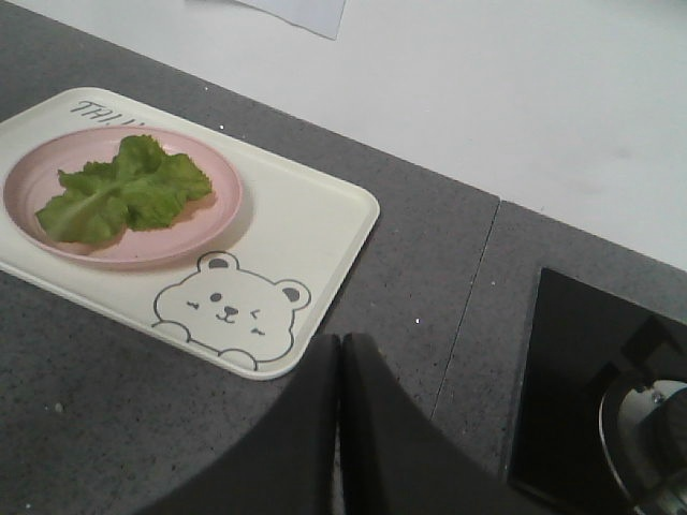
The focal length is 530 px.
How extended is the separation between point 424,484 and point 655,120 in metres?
0.58

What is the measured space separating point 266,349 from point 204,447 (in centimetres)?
8.7

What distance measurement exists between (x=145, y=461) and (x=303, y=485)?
31.4cm

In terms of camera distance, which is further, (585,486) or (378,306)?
(378,306)

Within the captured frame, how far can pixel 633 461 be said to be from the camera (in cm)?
39.0

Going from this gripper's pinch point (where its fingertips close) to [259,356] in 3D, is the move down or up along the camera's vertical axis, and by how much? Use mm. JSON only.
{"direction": "down", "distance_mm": 58}

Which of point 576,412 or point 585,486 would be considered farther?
point 576,412

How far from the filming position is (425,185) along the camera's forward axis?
0.64m

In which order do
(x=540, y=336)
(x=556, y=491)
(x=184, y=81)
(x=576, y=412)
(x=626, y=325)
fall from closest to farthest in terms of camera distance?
(x=556, y=491) < (x=576, y=412) < (x=540, y=336) < (x=626, y=325) < (x=184, y=81)

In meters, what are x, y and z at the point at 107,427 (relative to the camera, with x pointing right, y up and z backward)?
(-0.152, -0.120, -0.344)

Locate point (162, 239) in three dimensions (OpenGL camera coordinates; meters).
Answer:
(-0.158, 0.001, -0.465)

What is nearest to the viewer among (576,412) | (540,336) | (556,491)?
(556,491)

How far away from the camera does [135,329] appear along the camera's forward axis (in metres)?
0.40

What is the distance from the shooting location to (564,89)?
1.814ft

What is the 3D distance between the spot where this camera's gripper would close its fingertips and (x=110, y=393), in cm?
29.7

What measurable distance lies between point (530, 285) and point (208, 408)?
33.4cm

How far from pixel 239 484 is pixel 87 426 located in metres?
0.33

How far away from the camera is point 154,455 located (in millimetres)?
337

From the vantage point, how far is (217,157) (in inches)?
21.22

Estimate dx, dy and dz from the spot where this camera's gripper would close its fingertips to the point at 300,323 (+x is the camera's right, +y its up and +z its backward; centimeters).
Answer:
(-3.7, -3.8, -31.6)

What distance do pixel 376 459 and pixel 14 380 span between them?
365 millimetres

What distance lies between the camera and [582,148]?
1.903 ft

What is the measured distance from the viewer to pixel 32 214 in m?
0.46

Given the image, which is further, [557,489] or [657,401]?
[657,401]

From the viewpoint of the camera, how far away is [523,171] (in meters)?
0.62

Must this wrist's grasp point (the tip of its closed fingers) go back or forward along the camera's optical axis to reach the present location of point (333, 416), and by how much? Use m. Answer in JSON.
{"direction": "back", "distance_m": 0.034}

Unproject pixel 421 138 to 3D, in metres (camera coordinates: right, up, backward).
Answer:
(0.093, 0.124, -0.645)
